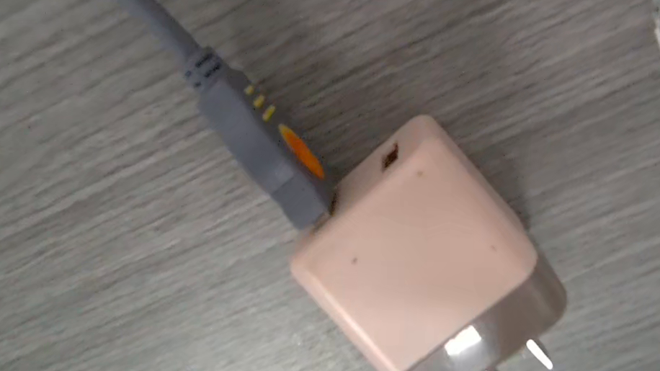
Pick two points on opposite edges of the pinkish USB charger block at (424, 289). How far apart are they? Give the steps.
True size: about 4.1 cm
Endpoints: (359, 348), (512, 211)
Size in pixels = sqrt((512 - 359)^2 + (348 - 211)^2) = 205 px
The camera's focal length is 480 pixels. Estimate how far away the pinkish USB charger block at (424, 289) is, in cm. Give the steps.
Distance = focal length * true size / size in pixels = 480 * 4.1 / 205 = 9.6 cm
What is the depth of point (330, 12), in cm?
10.9
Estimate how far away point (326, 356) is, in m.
0.134
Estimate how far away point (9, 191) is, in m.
0.121
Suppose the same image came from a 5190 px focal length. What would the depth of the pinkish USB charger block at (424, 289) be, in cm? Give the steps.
Distance = focal length * true size / size in pixels = 5190 * 4.1 / 205 = 103.8 cm
